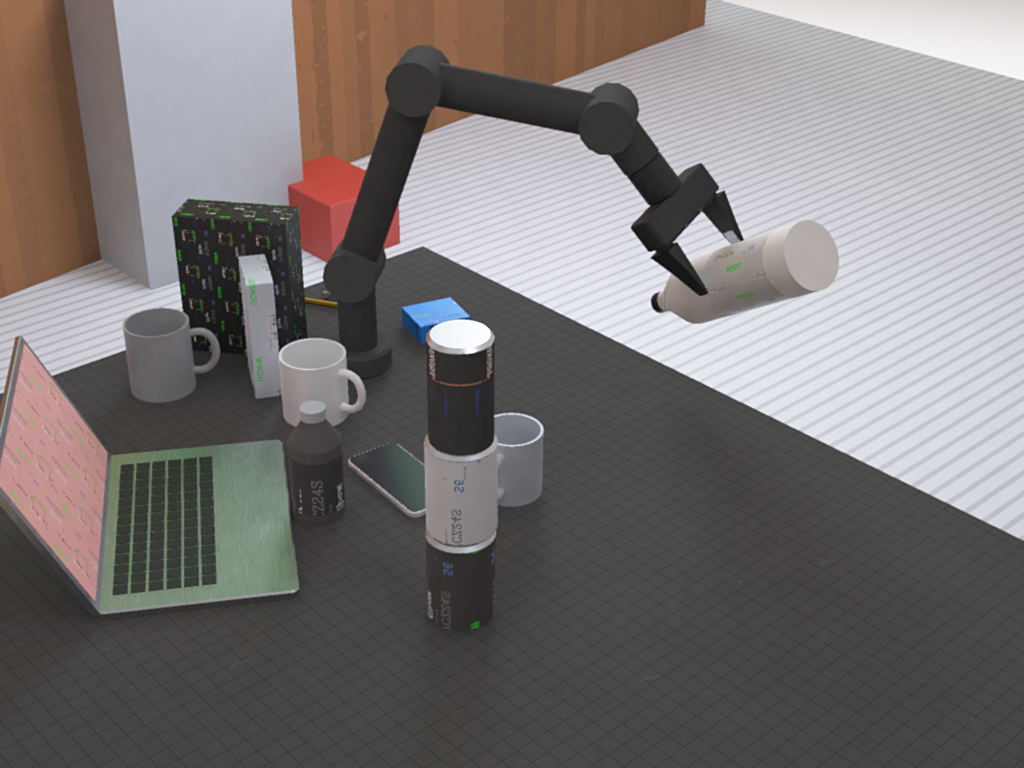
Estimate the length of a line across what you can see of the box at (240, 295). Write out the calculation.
Physical size ~ 21.8 cm
Edge pixels: (234, 202), (245, 354)
Size in the image = sqrt((245 - 234)**2 + (354 - 202)**2) = 152 px
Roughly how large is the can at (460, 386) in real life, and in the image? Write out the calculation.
Physical size ~ 13.3 cm
Edge pixels: (460, 320), (460, 456)
Size in the image = 456 - 320 = 136 px
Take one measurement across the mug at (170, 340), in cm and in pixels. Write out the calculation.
Physical size ~ 12.7 cm
Edge pixels: (166, 308), (179, 398)
Size in the image = sqrt((179 - 166)**2 + (398 - 308)**2) = 91 px
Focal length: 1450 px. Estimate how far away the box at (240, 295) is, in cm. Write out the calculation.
Depth = focal length * physical size / size in the image = 1450 * 21.8 / 152 = 208.0 cm
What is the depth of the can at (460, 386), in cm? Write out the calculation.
Depth = focal length * physical size / size in the image = 1450 * 13.3 / 136 = 141.8 cm
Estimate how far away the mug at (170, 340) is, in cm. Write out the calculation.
Depth = focal length * physical size / size in the image = 1450 * 12.7 / 91 = 202.4 cm
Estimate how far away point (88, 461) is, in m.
1.724
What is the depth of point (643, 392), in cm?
198.4
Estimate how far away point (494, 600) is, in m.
1.547
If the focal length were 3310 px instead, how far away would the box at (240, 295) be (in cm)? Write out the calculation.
Depth = focal length * physical size / size in the image = 3310 * 21.8 / 152 = 474.7 cm
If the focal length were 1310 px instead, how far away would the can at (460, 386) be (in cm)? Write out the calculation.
Depth = focal length * physical size / size in the image = 1310 * 13.3 / 136 = 128.1 cm
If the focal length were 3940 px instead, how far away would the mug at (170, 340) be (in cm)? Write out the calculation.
Depth = focal length * physical size / size in the image = 3940 * 12.7 / 91 = 549.9 cm
